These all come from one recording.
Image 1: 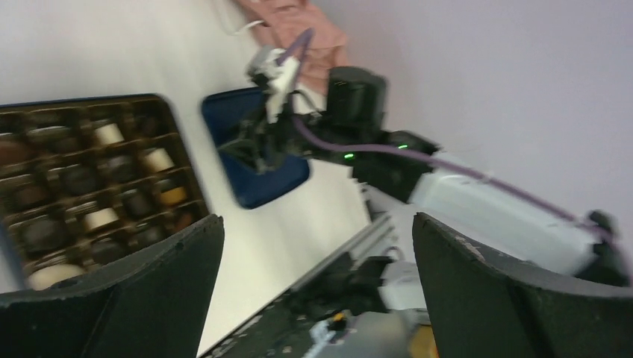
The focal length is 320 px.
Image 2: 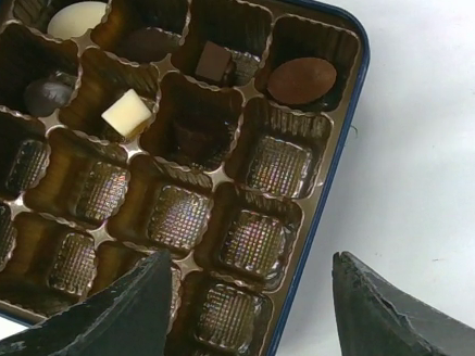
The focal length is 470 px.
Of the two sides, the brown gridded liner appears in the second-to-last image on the left.
